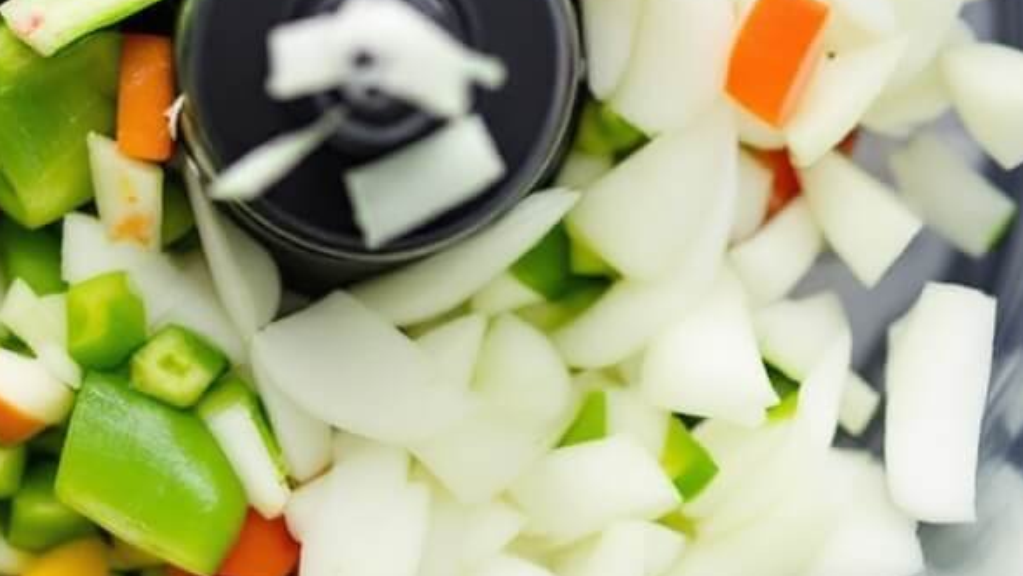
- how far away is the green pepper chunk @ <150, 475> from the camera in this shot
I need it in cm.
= 40.8
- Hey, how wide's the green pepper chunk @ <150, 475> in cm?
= 1.6
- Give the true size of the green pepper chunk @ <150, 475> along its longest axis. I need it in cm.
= 2.4
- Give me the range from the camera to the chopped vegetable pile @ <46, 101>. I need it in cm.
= 40.9
